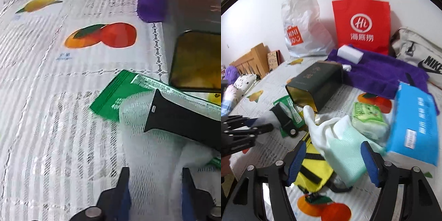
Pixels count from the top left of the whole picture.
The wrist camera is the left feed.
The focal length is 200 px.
The camera sees the fruit-print cloth at (20, 91) at a depth of 0.187 metres.
The depth of the green sachet at (125, 95) is 0.164 metres.
Between the black strap at (201, 124) and the fruit-print cloth at (20, 91), the distance is 0.165 metres.
From the lens, the black strap at (201, 124) is about 0.125 metres away.
Seen from the camera, the point at (26, 97) lies at a depth of 0.181 metres.
Relative to the camera, the point at (13, 145) sits at a depth of 0.152 metres.
